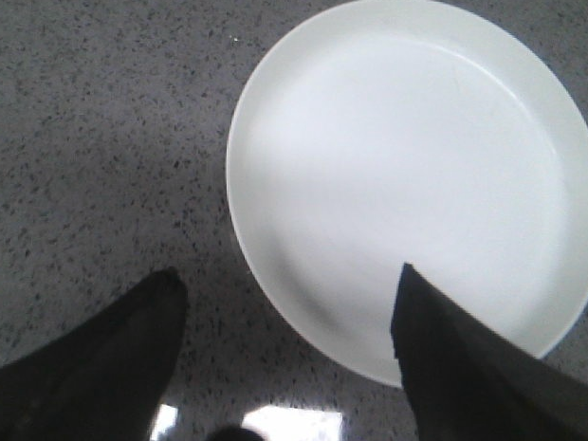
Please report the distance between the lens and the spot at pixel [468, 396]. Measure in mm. 80 mm
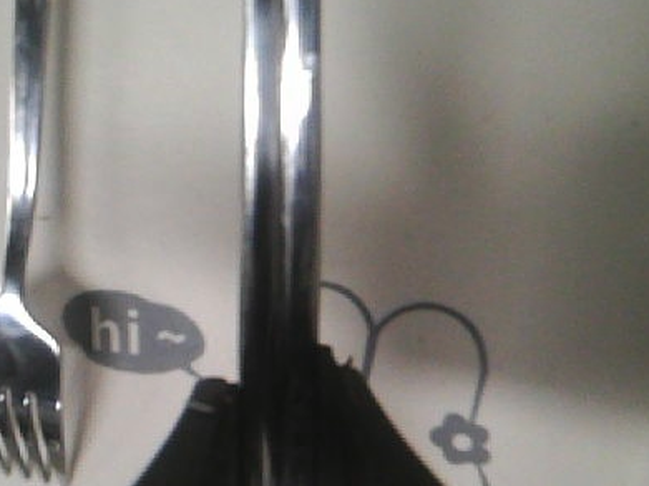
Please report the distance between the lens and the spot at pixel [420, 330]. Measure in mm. 165 mm
